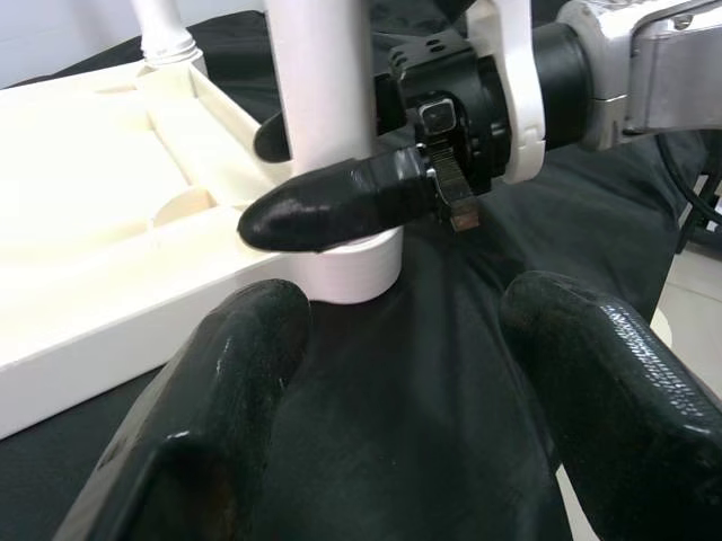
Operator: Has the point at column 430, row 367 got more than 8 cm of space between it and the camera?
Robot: yep
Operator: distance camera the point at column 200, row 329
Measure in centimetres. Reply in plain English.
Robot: Looking through the camera, the point at column 200, row 329 is about 7.5 cm away.
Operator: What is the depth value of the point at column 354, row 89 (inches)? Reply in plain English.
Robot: The camera is separated from the point at column 354, row 89 by 6.8 in.
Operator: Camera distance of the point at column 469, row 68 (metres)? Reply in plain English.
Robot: The point at column 469, row 68 appears at a camera distance of 0.158 m.
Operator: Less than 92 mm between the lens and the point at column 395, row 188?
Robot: nope
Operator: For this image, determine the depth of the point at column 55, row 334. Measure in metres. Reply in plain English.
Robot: The distance from the camera to the point at column 55, row 334 is 0.179 m.
